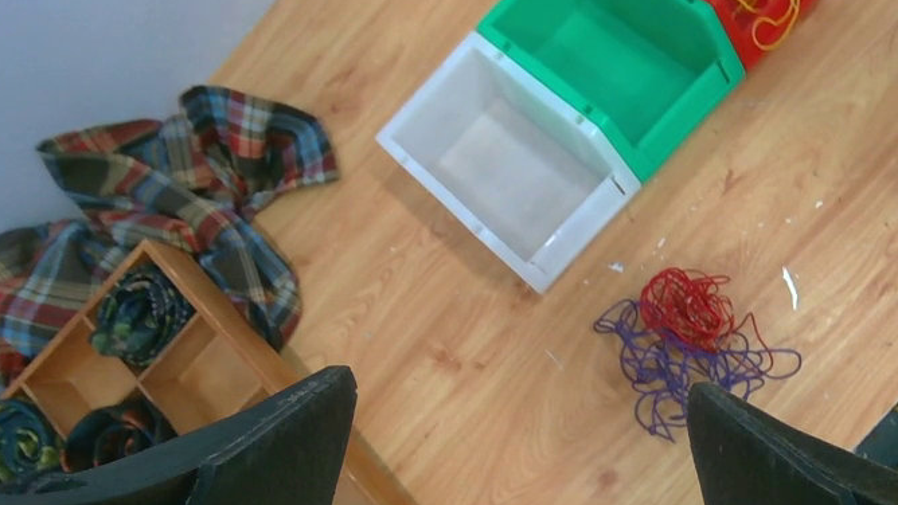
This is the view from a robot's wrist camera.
Can you tell me which way the gripper should slide sideways to line up with the white bin near (500, 149)?
=> left
In the image, does the red plastic bin near (758, 28) appear to the left of the gripper?
=> No.
Given the white bin near (500, 149), is the red plastic bin near (758, 28) down or up from it in the picture?
=> up
Would the gripper's fingertips stop short of the red plastic bin near (758, 28) on a forward move of 50 cm?
=> No.
